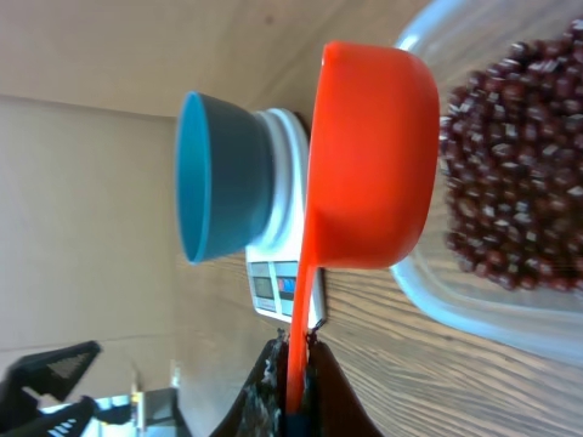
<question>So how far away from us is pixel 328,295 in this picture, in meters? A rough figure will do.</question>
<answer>0.35 meters</answer>
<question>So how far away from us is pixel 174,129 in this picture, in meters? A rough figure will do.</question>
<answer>1.15 meters</answer>
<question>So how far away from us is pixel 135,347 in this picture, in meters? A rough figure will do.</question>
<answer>1.11 meters</answer>
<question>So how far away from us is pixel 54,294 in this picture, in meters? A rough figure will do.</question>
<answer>1.04 meters</answer>
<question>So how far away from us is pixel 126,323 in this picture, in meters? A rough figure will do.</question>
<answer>1.11 meters</answer>
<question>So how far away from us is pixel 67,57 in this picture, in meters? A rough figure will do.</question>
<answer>0.77 meters</answer>
